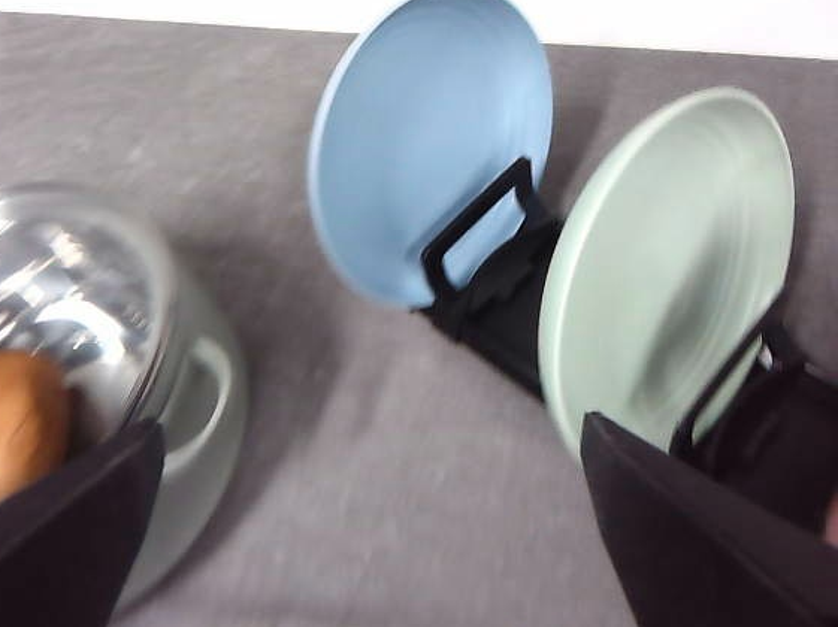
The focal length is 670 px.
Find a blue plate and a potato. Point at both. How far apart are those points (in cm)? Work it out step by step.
Blue plate: at (438, 97), depth ≈ 43.8 cm
Potato: at (12, 405), depth ≈ 38.9 cm
Difference across the image ≈ 31.3 cm
Depth difference = 43.8 − 38.9 = 4.9 cm
Total distance = √(difference across the image² + depth difference²) = √(31.3² + 4.9²) = 31.7 cm
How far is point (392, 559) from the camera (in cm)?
39.8
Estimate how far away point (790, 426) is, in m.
0.392
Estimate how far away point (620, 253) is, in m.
0.335
